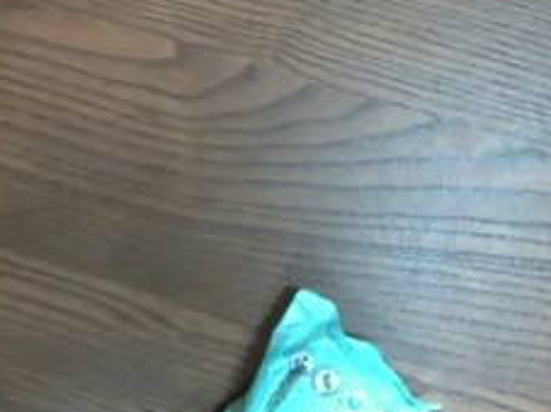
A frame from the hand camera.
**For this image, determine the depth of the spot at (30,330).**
39.1 cm

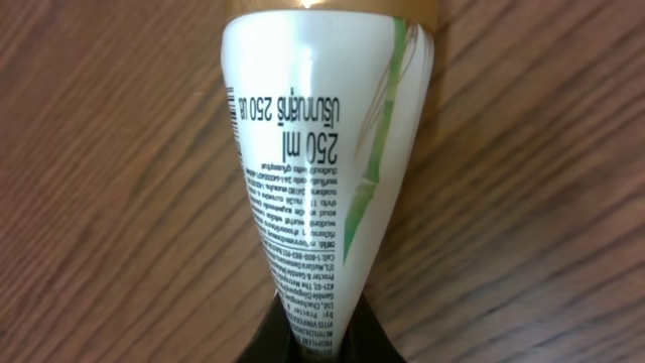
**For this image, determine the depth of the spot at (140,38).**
14.3 cm

